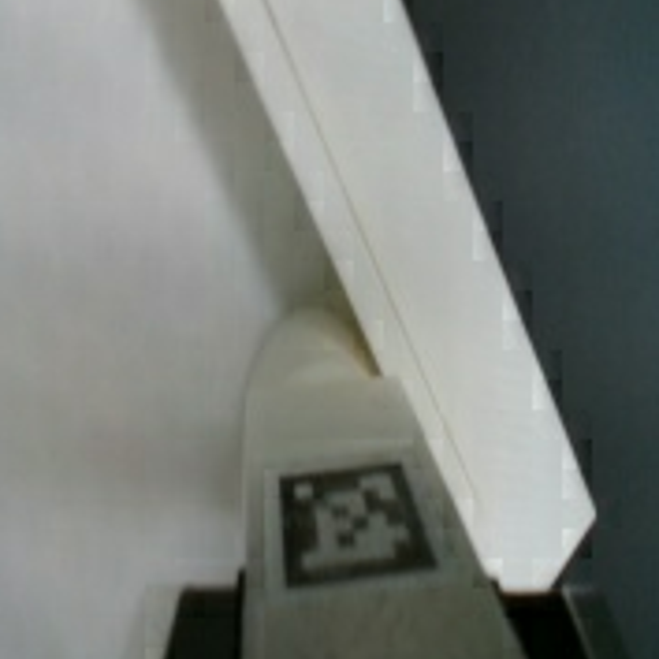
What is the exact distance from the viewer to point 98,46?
0.126m

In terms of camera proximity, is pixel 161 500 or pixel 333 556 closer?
pixel 333 556

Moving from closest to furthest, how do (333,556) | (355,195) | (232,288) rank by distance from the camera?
(333,556), (355,195), (232,288)

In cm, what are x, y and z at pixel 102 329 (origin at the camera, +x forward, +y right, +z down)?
(13.6, -5.2, 0.0)

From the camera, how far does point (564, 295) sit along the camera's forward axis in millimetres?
154

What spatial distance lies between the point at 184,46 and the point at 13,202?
42 mm

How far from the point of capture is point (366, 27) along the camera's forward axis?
109mm

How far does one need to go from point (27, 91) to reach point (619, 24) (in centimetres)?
13.8

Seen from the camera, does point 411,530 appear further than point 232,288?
No

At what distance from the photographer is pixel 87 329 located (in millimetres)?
135

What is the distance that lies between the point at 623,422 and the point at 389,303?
8.4 centimetres

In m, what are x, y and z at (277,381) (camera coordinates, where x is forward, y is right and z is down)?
(0.127, -0.011, 0.006)

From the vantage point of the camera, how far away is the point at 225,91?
5.17 inches

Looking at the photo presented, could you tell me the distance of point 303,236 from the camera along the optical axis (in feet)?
0.456

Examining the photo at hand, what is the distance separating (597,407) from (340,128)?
0.093m

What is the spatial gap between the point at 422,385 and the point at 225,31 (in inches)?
2.41

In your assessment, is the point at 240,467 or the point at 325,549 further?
the point at 240,467

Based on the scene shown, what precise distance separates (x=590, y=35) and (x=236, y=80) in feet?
0.284

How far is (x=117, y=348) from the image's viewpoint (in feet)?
0.449

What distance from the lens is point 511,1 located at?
0.141m

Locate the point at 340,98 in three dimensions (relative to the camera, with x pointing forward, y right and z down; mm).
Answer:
(111, 2, -25)

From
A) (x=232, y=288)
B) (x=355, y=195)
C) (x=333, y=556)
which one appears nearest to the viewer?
(x=333, y=556)

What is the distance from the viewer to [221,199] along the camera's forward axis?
135 mm
